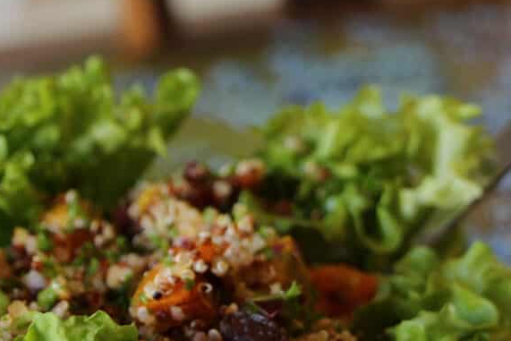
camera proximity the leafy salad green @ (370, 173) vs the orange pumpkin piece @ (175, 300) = orange pumpkin piece
